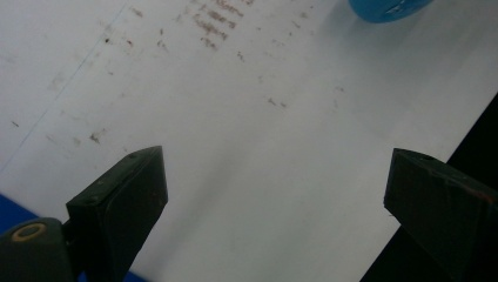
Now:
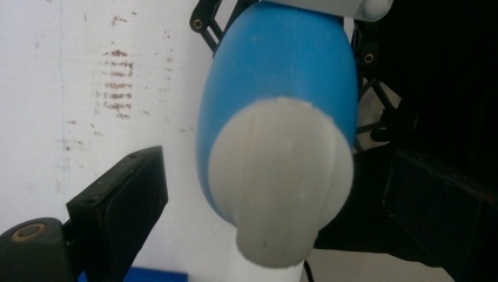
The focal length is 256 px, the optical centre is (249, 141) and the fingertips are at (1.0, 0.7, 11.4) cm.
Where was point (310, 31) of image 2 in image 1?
out of view
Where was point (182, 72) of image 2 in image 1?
[310, 37]
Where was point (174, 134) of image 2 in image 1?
[258, 101]
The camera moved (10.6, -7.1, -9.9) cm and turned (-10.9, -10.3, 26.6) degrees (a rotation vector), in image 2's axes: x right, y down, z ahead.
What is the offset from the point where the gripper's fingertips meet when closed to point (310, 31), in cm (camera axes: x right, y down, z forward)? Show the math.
Match in image 1: out of view, so can't triangulate
Depth ≈ 10.1 cm
Right of the camera = (x - centre x) * depth / focal length = (310 - 249) * 10.1 / 256 = 2.4 cm
Down from the camera = (y - centre y) * depth / focal length = (31 - 141) * 10.1 / 256 = -4.3 cm
Offset = (right, down, depth) - fingertips = (2.4, -4.3, 10.1) - (1.0, 0.7, 11.4) = (1.4, -5.0, -1.3) cm
Between the fingers? no
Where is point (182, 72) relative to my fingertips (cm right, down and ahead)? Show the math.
Match in image 1: (310, 37)
Lens distortion: small
Corrected for the turn = (310, 37) rotated by (10.9, 10.3, -26.6) degrees = (294, -62)
Shift in y = -62 - 72 = -134 px
Pixels from centre = -62 - 141 = -203 px
Depth = (focal length * move down - pixels from centre * move ahead) / shift = (256 * (-7.1) - (-203) * (-9.9)) / (-134) = (-1817.6 - 2009.7) / (-134) = -3827.3 / (-134) = 28.6 cm
Right of the camera = (x - centre x) * depth / focal length = (182 - 249) * 28.6 / 256 = -7.5 cm
Down from the camera = (y - centre y) * depth / focal length = (72 - 141) * 28.6 / 256 = -7.7 cm
Offset = (right, down, depth) - fingertips = (-7.5, -7.7, 28.6) - (1.0, 0.7, 11.4) = (-8.5, -8.4, 17.2) cm
Between the fingers? no
